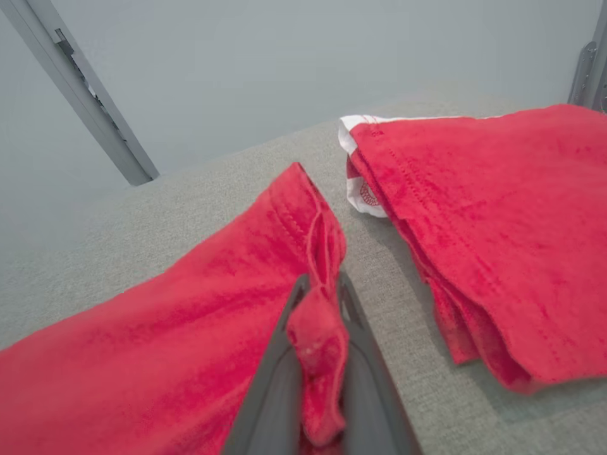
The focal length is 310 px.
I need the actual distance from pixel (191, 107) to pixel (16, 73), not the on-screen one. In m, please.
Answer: about 0.259 m
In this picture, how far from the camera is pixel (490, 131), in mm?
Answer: about 153 mm
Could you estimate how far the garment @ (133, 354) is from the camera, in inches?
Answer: about 4.9 in
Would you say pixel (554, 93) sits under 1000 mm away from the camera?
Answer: yes
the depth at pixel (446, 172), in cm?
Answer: about 14.0 cm
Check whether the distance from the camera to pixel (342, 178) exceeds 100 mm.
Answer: yes
